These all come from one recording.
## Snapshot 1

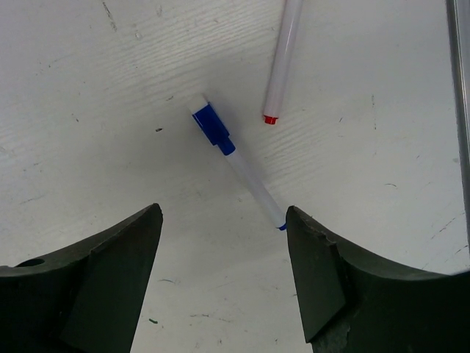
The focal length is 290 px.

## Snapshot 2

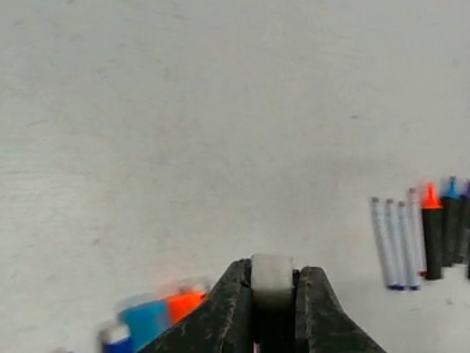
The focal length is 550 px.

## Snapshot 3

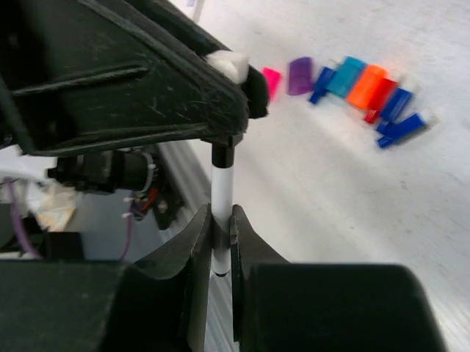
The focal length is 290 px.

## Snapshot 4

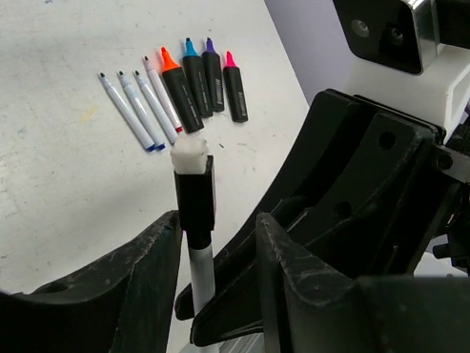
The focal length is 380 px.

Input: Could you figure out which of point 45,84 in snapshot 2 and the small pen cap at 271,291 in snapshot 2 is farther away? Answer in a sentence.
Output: Point 45,84 in snapshot 2 sits farther back.
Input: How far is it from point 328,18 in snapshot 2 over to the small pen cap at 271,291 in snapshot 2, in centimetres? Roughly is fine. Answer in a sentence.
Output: I'd say 40 cm.
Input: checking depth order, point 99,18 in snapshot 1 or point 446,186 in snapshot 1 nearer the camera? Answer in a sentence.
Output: Point 99,18 in snapshot 1 is nearer the lens.
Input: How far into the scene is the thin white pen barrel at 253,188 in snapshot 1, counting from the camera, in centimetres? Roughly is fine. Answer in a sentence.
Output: I'd estimate 21 cm.
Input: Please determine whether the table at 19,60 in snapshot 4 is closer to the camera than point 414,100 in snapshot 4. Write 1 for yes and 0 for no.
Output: 0
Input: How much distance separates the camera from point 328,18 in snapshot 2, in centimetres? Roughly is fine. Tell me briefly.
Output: Around 48 cm.
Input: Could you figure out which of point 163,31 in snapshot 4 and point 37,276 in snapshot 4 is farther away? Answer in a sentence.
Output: Point 163,31 in snapshot 4 is deeper.
